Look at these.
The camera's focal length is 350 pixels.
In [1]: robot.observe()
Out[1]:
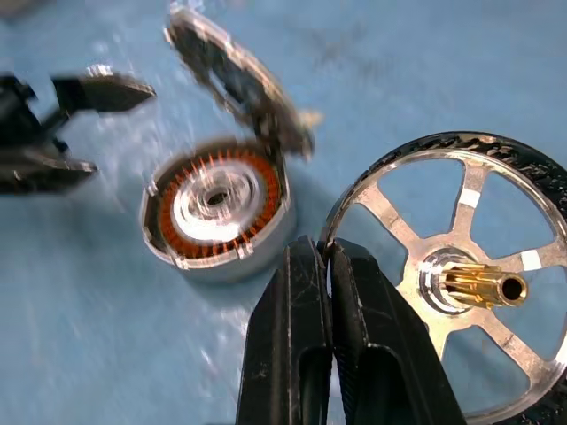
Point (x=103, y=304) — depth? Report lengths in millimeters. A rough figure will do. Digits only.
222
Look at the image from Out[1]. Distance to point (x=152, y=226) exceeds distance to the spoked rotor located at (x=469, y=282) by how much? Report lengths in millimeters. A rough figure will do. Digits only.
110
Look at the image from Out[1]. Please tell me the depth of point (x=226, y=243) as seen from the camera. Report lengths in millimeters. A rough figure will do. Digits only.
193
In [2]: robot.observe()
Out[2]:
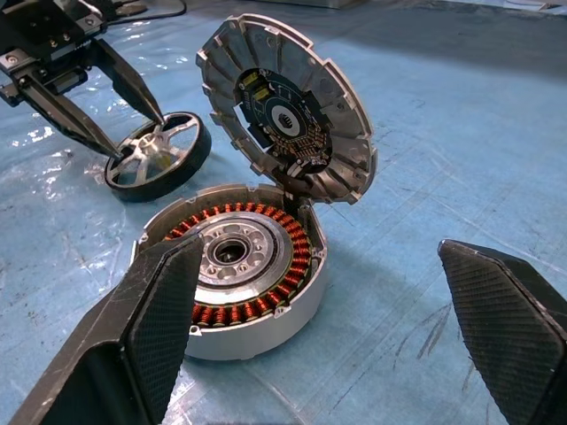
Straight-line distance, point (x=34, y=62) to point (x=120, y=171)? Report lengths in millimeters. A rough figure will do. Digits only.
86
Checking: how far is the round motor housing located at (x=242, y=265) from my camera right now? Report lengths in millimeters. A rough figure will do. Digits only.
162
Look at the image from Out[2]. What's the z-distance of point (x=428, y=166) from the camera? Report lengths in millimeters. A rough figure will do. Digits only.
255
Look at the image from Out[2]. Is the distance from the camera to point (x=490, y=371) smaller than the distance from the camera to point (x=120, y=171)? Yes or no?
Yes.
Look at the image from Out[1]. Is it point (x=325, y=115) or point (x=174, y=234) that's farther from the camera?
point (x=325, y=115)
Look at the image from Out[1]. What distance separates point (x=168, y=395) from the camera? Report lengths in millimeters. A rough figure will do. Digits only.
182
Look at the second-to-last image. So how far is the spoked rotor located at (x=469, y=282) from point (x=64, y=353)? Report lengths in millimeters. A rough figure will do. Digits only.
225
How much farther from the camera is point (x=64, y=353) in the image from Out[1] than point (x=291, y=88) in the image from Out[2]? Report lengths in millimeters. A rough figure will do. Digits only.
73
